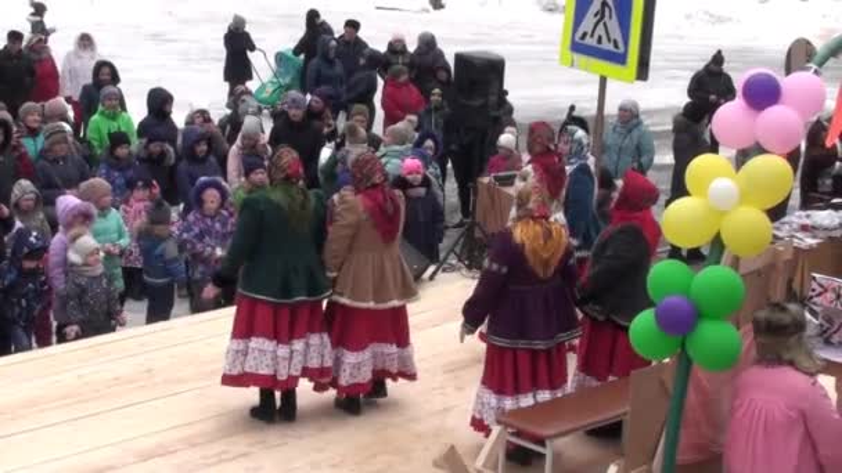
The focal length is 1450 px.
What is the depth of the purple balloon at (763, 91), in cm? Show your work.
Endpoints: (761, 70), (761, 110)
Actual size ≈ 17.4 cm
Size in the image = 110 - 70 = 40 px
Depth = focal length * actual size / size in the image = 1450 * 17.4 / 40 = 630.7 cm
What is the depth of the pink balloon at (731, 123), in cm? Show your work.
Endpoints: (737, 97), (737, 149)
Actual size ≈ 23.0 cm
Size in the image = 149 - 97 = 52 px
Depth = focal length * actual size / size in the image = 1450 * 23.0 / 52 = 641.3 cm
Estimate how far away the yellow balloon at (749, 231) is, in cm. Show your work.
Endpoints: (719, 231), (772, 231)
Actual size ≈ 22.1 cm
Size in the image = 772 - 719 = 53 px
Depth = focal length * actual size / size in the image = 1450 * 22.1 / 53 = 604.6 cm
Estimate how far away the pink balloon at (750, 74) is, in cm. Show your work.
Endpoints: (736, 91), (778, 74)
Actual size ≈ 20.1 cm
Size in the image = sqrt((778 - 736)^2 + (91 - 74)^2) = 45 px
Depth = focal length * actual size / size in the image = 1450 * 20.1 / 45 = 647.7 cm
